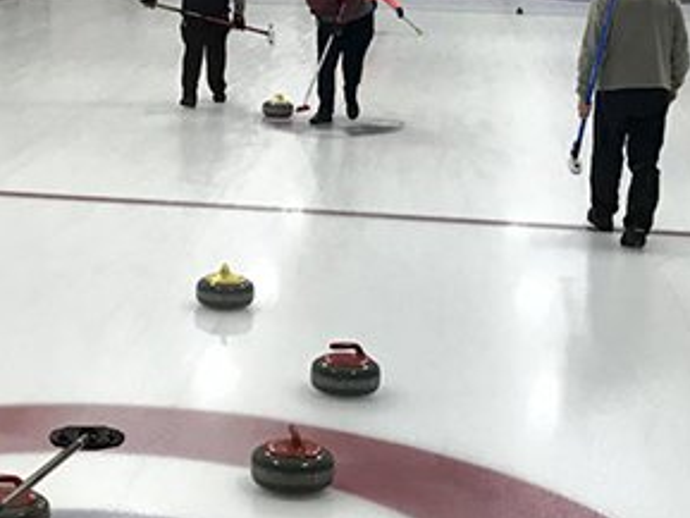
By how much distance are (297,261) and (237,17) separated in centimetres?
612

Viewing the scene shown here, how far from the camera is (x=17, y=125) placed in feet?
44.2

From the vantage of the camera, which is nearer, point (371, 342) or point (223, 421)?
point (223, 421)

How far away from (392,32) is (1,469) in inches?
781

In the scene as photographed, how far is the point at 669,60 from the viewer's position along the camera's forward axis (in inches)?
371

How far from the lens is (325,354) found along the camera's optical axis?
22.7 ft

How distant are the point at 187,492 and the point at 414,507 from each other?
696 millimetres

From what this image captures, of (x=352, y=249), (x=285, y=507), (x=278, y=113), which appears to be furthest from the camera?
(x=278, y=113)

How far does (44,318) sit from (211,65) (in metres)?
8.22

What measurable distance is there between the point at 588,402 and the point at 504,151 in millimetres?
6817

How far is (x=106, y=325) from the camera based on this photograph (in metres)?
7.38

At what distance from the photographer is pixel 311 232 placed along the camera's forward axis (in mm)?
9734

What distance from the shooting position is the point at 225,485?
5387mm

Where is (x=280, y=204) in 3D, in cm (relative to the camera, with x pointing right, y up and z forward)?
(-39, 33, 1057)

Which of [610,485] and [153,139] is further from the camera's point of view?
[153,139]

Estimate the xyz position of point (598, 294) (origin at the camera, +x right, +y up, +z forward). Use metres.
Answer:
(1.22, -0.17, 8.47)

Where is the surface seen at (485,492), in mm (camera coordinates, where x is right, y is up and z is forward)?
(443, -739, 5515)

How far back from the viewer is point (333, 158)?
12.5m

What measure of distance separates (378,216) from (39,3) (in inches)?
726

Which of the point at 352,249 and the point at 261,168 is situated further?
the point at 261,168

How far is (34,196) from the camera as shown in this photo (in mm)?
10354

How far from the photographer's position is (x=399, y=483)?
18.2ft

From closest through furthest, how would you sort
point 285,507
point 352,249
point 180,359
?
point 285,507
point 180,359
point 352,249
